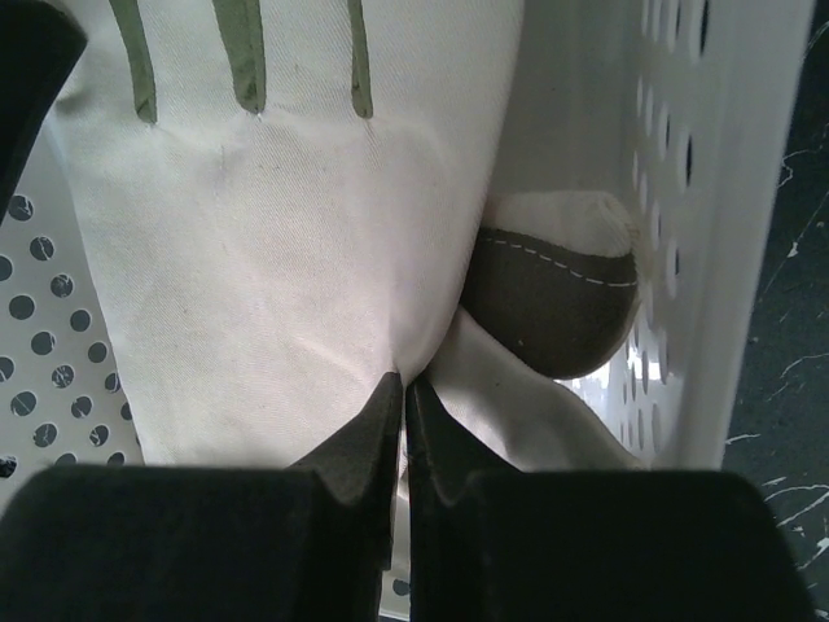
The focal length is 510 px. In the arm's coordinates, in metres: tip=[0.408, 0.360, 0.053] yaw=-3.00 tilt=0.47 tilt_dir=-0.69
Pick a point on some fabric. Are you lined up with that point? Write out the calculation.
Fabric: at (277, 252)
Where the gripper would land: (421, 358)
Error right in the image ~ -0.046 m
Error up in the image ~ 0.031 m
Image right, in the arm's axes = (cos(yaw), sin(yaw)) = (cos(-3.00), sin(-3.00)) = (-0.990, -0.141)
Image up, in the arm's axes = (-sin(yaw), cos(yaw)) = (0.141, -0.990)
Move = error right * image right + error up * image up = -0.046 * (-0.990, -0.141) + 0.031 * (0.141, -0.990) = (0.050, -0.024) m
Goal = tip + move = (0.408, 0.360) + (0.050, -0.024) = (0.458, 0.336) m
Distance to move = sqrt(0.050**2 + (-0.024)**2) = 0.055 m
Lined up (within 0.02 m)? 0.055 >= 0.02, so no
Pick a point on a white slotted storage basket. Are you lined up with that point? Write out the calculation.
White slotted storage basket: at (619, 110)
Where the gripper would land: (421, 358)
Error right in the image ~ 0.045 m
Error up in the image ~ 0.073 m
Image right, in the arm's axes = (cos(yaw), sin(yaw)) = (cos(-3.00), sin(-3.00)) = (-0.990, -0.141)
Image up, in the arm's axes = (-sin(yaw), cos(yaw)) = (0.141, -0.990)
Move = error right * image right + error up * image up = 0.045 * (-0.990, -0.141) + 0.073 * (0.141, -0.990) = (-0.034, -0.079) m
Goal = tip + move = (0.408, 0.360) + (-0.034, -0.079) = (0.374, 0.281) m
Distance to move = sqrt((-0.034)**2 + (-0.079)**2) = 0.086 m
Lined up (within 0.02 m)? 0.086 >= 0.02, so no
